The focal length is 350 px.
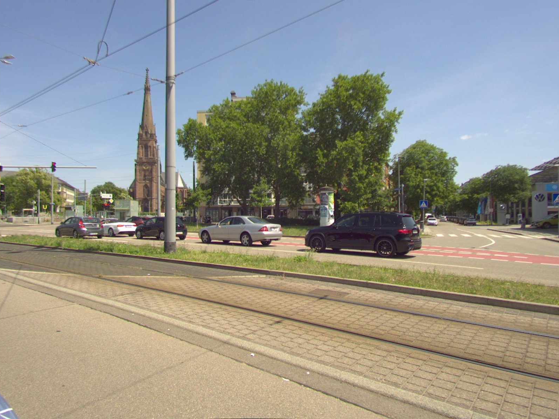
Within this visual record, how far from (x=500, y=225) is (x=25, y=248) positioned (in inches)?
3152

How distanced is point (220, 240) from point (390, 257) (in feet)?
28.9

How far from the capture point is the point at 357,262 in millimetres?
11641

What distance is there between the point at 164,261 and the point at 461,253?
12381 millimetres

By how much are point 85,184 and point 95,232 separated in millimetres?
58375

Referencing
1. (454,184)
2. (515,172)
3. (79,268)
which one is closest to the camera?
(79,268)

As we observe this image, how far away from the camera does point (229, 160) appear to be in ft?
152

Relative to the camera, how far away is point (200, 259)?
415 inches

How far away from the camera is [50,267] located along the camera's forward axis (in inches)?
391

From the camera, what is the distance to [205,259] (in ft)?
34.5

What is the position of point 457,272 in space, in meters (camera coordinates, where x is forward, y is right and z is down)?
(9.61, 4.67, 1.61)

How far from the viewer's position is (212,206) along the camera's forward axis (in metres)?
60.5

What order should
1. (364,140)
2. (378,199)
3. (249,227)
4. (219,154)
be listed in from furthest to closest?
(219,154) → (364,140) → (378,199) → (249,227)

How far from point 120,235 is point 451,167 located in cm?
6805

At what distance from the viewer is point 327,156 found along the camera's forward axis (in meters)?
40.0

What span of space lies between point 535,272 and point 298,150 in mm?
34024

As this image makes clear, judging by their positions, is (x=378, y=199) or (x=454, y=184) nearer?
(x=378, y=199)

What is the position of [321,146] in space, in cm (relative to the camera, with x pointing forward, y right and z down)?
(4409, 523, -768)

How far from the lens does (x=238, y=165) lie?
1744 inches

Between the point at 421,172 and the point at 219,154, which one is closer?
the point at 219,154

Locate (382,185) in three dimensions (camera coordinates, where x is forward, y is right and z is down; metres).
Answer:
(44.66, 12.80, -2.89)

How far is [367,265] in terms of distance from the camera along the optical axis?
34.7ft

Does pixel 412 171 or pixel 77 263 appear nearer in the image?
pixel 77 263
